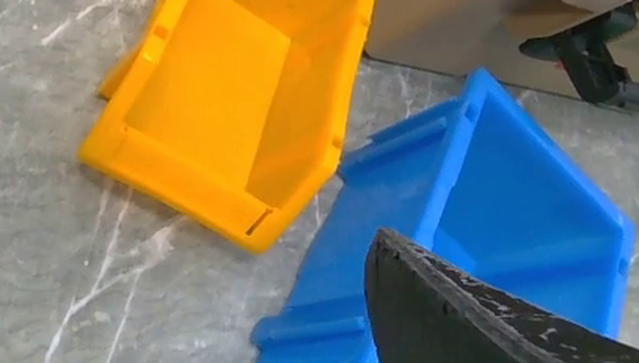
Say the depth of point (137, 231). Answer in millimeters. Number only.
370
Say the depth of point (220, 150). Answer in millimeters. Number only.
418
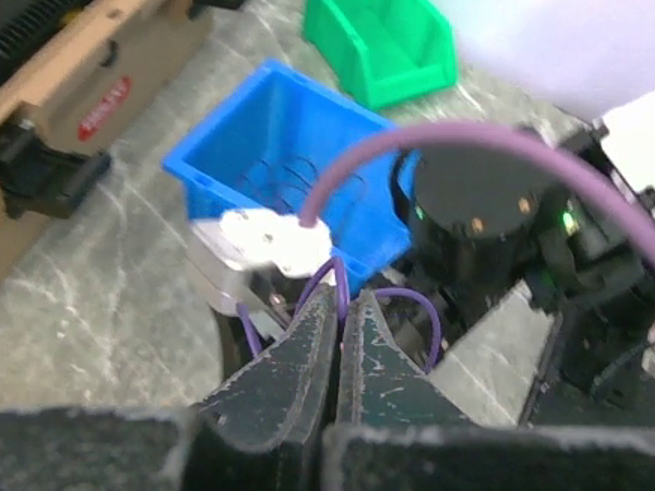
Say the depth of point (5, 189). Answer in millimeters. Number only.
442
Say the depth of point (74, 227). Answer in millimeters. Number only.
588
